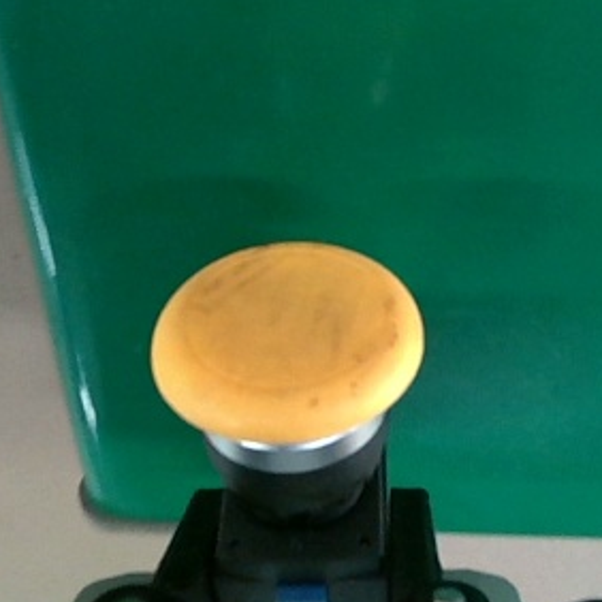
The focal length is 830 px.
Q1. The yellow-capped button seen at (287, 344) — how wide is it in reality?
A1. 4.1 centimetres or so.

